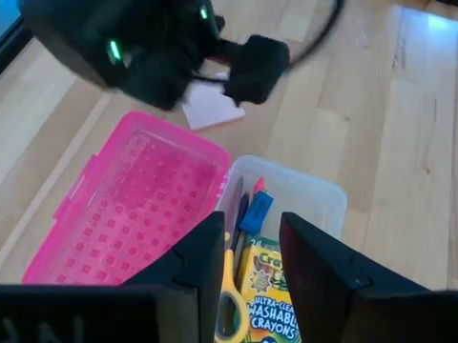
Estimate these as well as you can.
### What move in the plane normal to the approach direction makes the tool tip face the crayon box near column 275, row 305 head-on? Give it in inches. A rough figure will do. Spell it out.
One inch right and six inches down.

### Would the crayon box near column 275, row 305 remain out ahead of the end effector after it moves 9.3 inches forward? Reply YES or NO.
NO.

